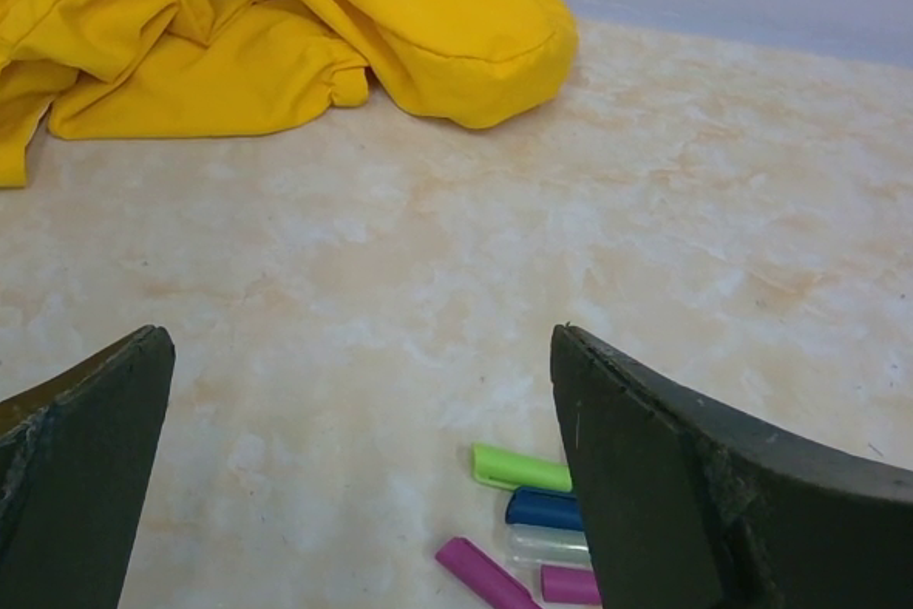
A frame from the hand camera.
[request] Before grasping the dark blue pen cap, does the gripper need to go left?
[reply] no
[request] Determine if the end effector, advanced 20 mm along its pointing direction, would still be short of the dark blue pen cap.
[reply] no
